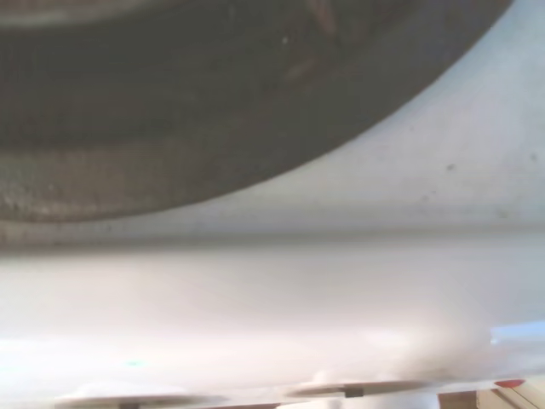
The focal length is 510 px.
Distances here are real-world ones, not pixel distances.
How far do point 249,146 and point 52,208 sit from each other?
1.55 inches

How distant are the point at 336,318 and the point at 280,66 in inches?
2.00

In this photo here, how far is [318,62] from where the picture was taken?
0.330 feet

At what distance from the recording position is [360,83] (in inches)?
3.99

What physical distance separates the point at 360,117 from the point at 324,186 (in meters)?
0.016

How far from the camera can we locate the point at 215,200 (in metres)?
0.104

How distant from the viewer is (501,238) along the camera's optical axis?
0.347ft

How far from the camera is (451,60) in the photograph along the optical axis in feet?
0.344

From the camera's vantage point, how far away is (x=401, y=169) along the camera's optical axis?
0.348ft

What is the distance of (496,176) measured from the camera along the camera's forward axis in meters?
0.107

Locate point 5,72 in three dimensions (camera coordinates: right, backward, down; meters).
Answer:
(-0.052, -0.097, -0.025)

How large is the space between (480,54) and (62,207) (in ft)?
0.291

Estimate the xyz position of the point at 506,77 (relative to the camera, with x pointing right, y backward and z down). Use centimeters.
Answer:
(4.7, -10.6, -2.7)

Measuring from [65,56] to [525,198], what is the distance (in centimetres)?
9.6

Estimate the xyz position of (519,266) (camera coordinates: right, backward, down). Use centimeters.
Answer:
(4.8, -10.4, 1.2)

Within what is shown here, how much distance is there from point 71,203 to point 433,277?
72mm

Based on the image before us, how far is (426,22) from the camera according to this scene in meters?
0.102

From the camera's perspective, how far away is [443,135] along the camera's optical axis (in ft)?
0.348
